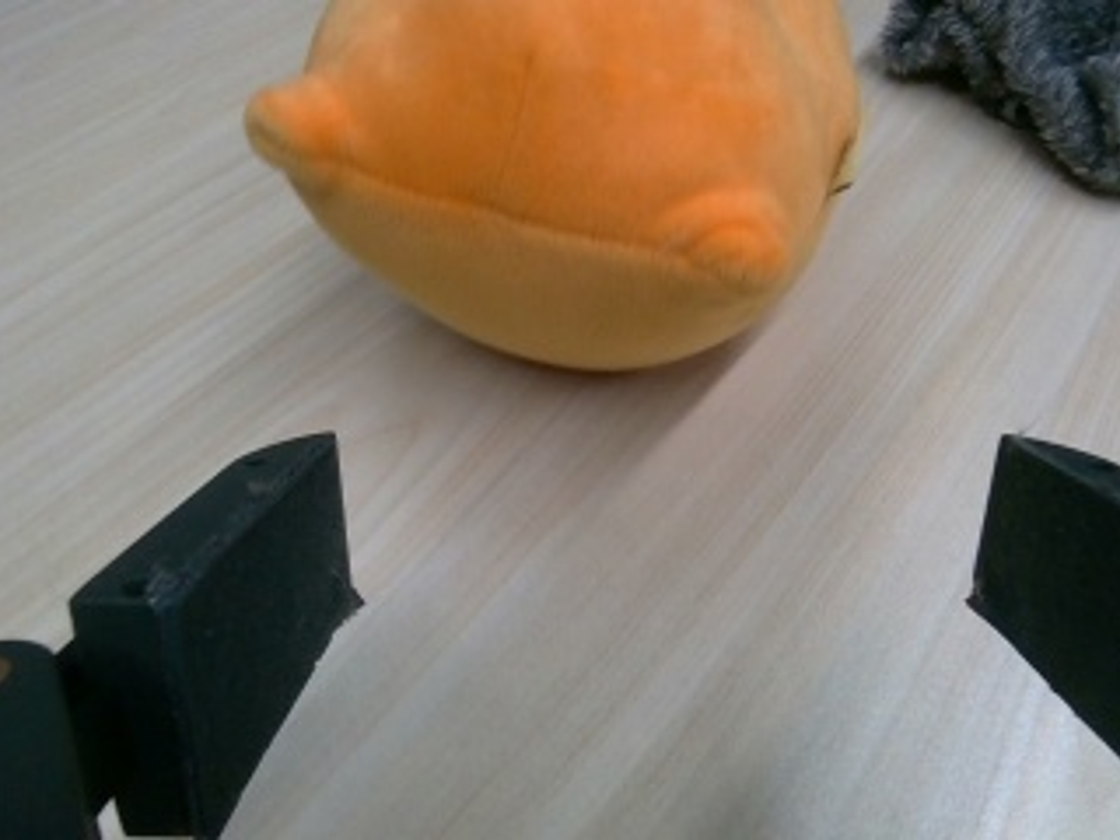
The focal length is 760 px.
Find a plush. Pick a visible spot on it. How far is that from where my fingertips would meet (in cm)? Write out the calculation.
Where the fingertips would meet: at (660, 470), depth ≈ 11.4 cm
Plush: at (572, 159), depth ≈ 13.2 cm
Forward = object depth − fingertip depth = 13.2 − 11.4 = 1.8 cm
Right of the fingertips ≈ -1.4 cm
Down from the fingertips ≈ -5.3 cm
Distance = √(forward² + right² + down²) = √(1.8² + (-1.4)² + (-5.3)²) = 5.8 cm
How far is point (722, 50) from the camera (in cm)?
13.5
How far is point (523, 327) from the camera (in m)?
0.16
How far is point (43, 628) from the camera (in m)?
0.17
